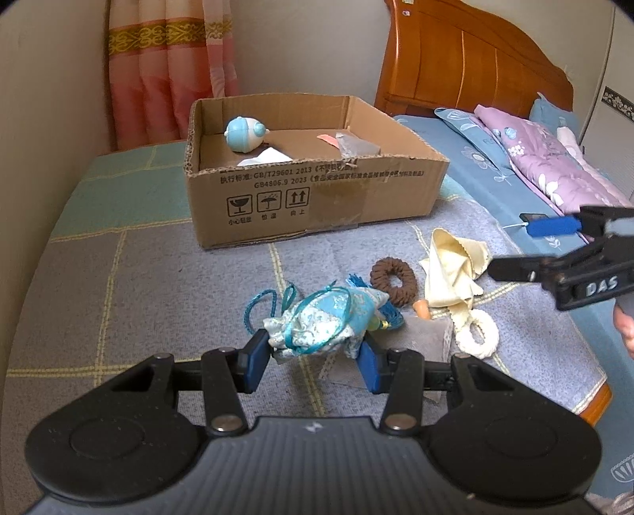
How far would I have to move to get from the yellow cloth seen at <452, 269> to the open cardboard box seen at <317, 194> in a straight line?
The yellow cloth seen at <452, 269> and the open cardboard box seen at <317, 194> are 130 millimeters apart.
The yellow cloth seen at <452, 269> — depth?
In camera coordinates, the yellow cloth seen at <452, 269> has a depth of 226 millimeters.
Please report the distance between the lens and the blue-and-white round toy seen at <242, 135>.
The z-distance from the camera to the blue-and-white round toy seen at <242, 135> is 324 millimeters.
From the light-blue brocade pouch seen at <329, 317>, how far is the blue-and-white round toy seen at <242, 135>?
The actual distance between the light-blue brocade pouch seen at <329, 317> and the blue-and-white round toy seen at <242, 135> is close to 282 millimeters.
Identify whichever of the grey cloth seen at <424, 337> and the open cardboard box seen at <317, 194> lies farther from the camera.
Of the grey cloth seen at <424, 337> and the open cardboard box seen at <317, 194>, the one sitting further away is the open cardboard box.
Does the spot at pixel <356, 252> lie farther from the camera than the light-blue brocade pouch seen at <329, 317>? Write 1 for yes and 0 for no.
1
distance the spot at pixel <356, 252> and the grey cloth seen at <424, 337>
In the real scene, the spot at pixel <356, 252> and the grey cloth seen at <424, 337> are separated by 109 millimeters, point to point.
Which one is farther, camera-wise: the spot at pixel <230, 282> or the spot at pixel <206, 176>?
For the spot at pixel <230, 282> versus the spot at pixel <206, 176>, the deeper object is the spot at pixel <230, 282>.
